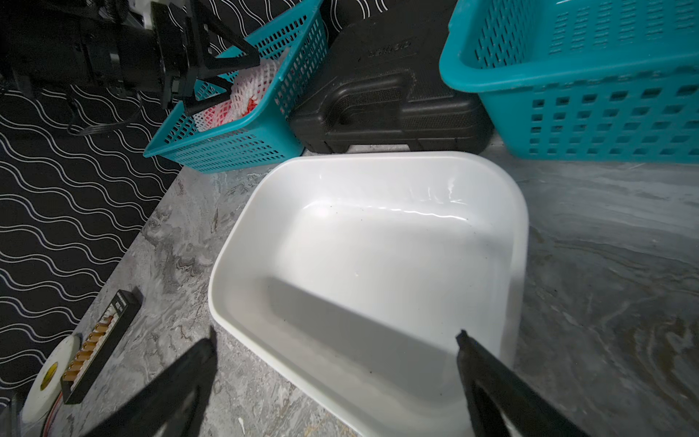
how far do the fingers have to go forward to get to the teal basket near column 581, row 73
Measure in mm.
60
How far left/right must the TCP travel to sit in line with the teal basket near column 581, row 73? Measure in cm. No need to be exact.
11 right
